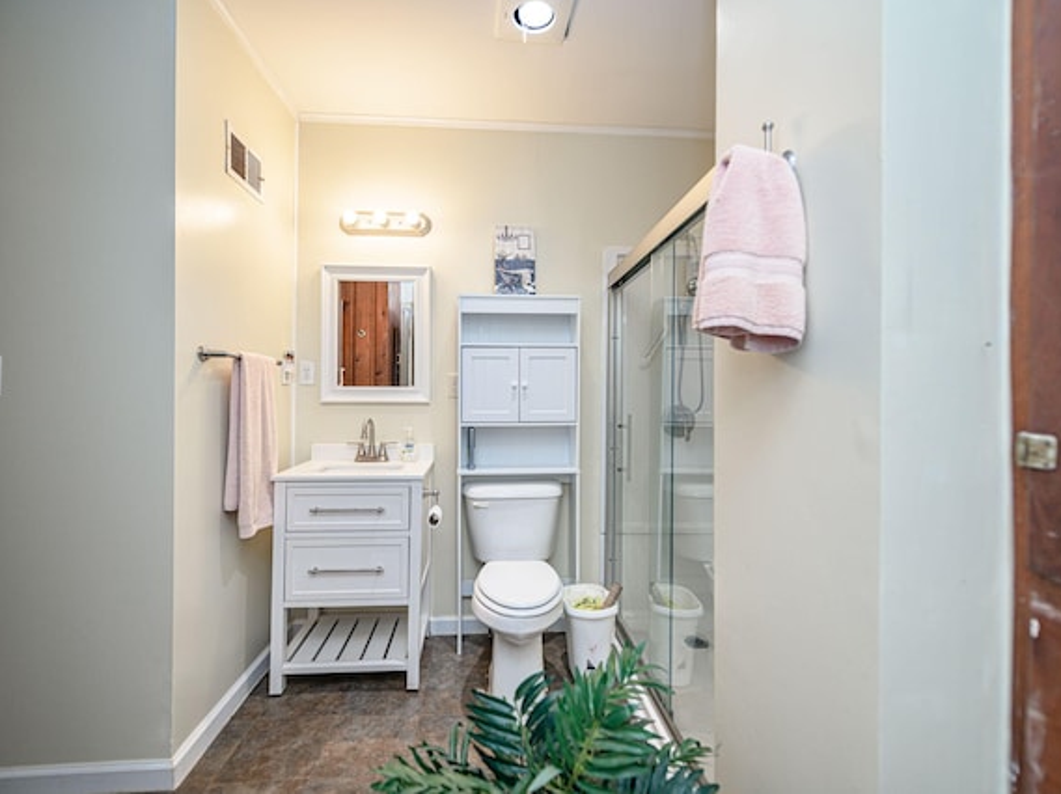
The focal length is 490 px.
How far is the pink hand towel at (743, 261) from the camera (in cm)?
77.8
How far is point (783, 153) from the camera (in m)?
0.886
